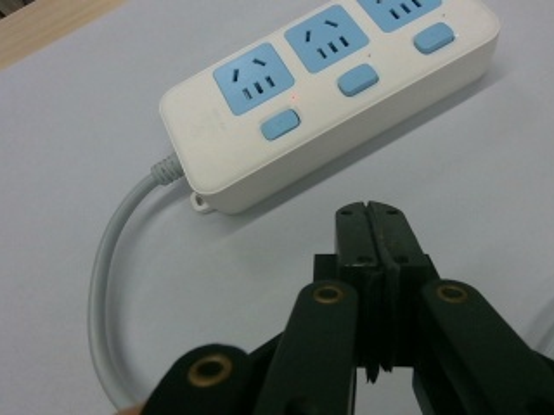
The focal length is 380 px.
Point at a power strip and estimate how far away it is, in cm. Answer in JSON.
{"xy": [277, 108], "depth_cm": 17.8}
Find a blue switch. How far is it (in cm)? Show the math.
Location: (437, 37)
Edge pixels: (416, 48), (449, 29)
Apparent span = √((449 − 416)² + (48 − 29)²) = 38 px
Physical span ≈ 1.9 cm
Depth = focal length × physical span / apparent span = 380 × 1.9 / 38 = 19.0 cm
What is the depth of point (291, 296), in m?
0.175
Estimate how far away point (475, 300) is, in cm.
7.0
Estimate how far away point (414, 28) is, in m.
0.183
